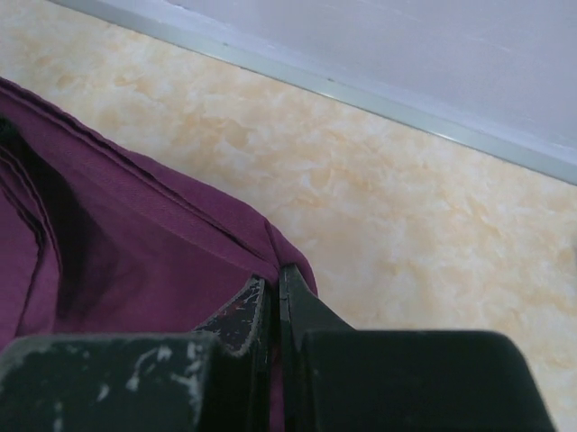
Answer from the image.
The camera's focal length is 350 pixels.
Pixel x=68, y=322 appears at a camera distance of 25.2 cm.
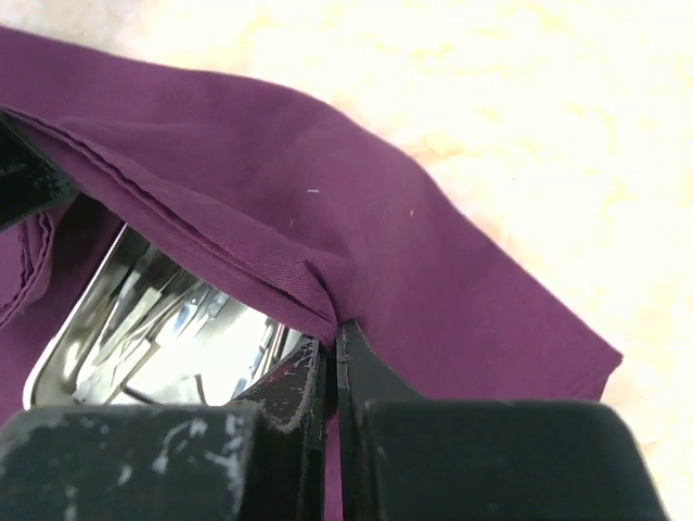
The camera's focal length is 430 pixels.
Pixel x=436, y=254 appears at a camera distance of 33.8 cm.
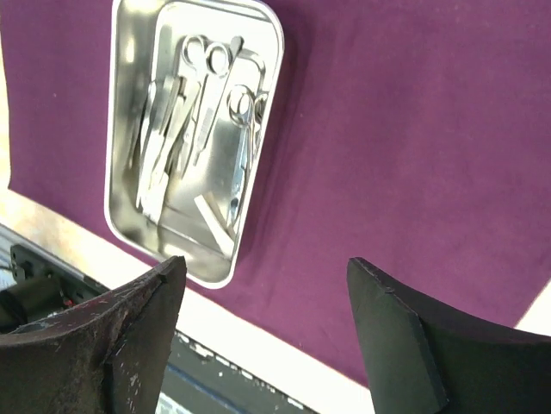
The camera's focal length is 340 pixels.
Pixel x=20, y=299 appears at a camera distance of 44.9 cm.
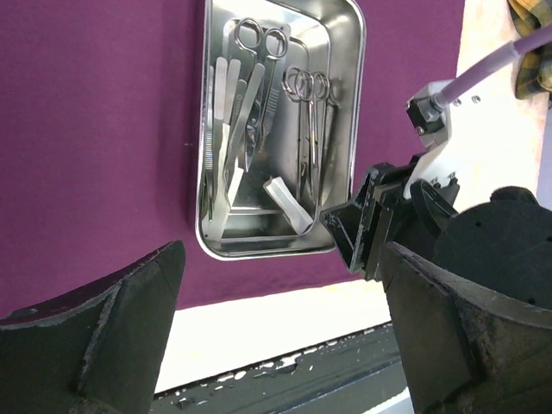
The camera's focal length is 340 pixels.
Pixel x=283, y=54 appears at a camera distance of 32.6 cm.
